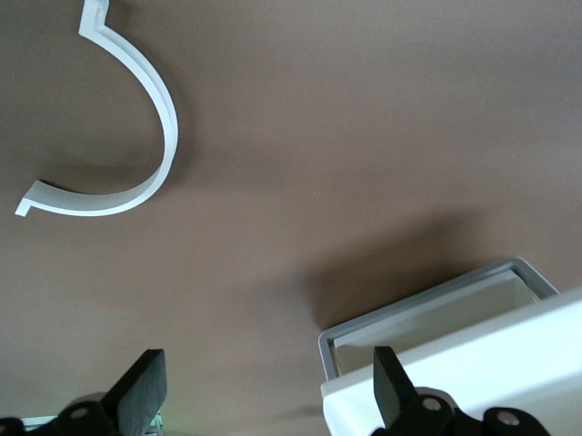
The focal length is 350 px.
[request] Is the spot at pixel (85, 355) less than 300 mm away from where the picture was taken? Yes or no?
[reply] No
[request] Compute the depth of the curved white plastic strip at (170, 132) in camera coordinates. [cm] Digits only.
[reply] 28
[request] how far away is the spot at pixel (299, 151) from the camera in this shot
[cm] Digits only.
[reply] 32
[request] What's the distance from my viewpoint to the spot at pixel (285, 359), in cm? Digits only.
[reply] 51
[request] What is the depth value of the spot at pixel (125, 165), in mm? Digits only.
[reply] 311
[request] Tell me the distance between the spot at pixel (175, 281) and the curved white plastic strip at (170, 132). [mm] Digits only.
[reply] 185
